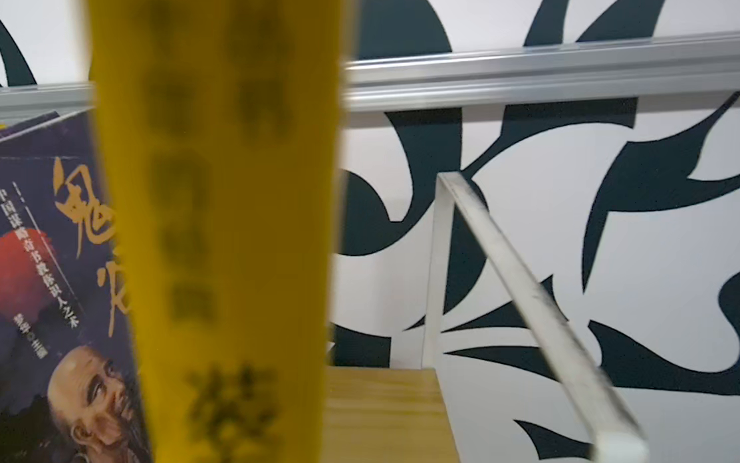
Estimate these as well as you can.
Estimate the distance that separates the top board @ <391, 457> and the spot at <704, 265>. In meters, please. 0.324 m
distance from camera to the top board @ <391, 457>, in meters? 0.289 m
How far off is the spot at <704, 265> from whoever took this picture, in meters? 0.450 m
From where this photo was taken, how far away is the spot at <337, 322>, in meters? 0.454 m
